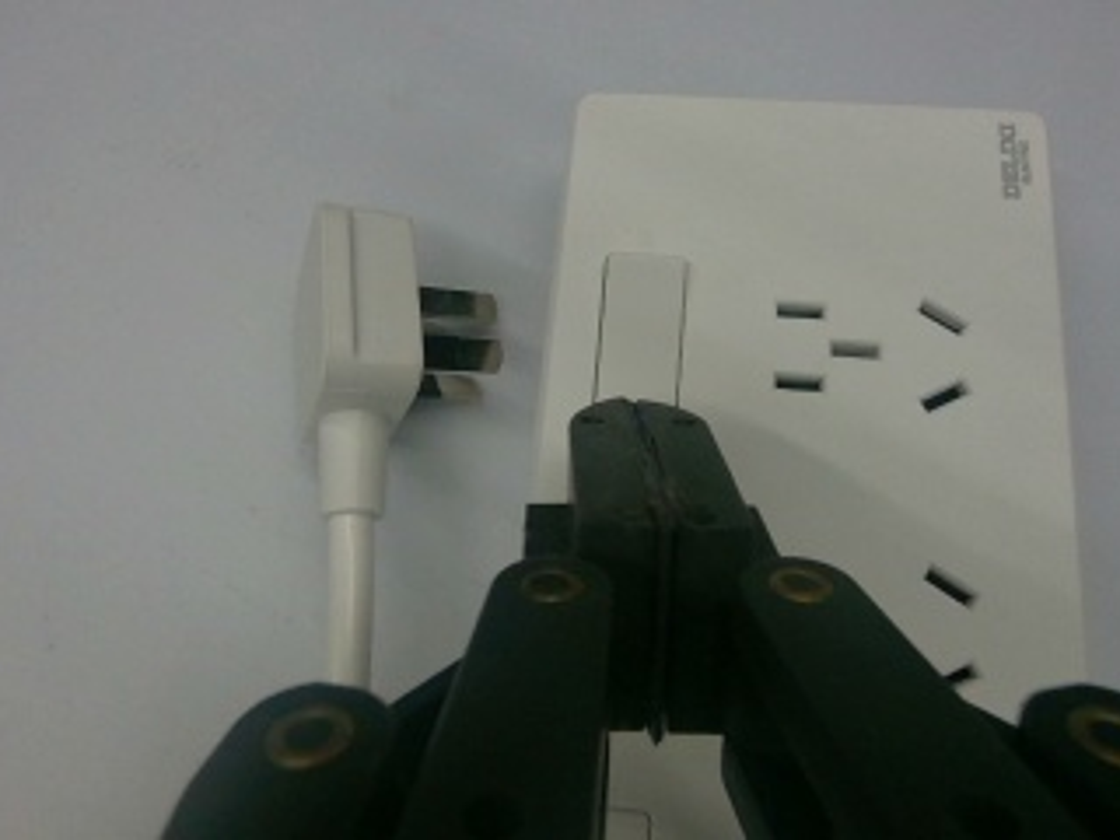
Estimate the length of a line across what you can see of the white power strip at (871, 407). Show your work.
Real span ≈ 8.3 cm
Endpoints: (544, 392), (1065, 417)
Span in the image = √((1065 - 544)² + (417 - 392)²) = 522 px
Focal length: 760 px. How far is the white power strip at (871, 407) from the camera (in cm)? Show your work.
Distance from the camera = focal length · real span / span in the image = 760 · 8.3 / 522 = 12.1 cm
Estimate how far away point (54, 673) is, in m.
0.14
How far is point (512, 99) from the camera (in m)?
0.17
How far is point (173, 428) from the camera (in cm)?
15.4
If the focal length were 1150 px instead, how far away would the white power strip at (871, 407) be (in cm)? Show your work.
Distance from the camera = focal length · real span / span in the image = 1150 · 8.3 / 522 = 18.3 cm
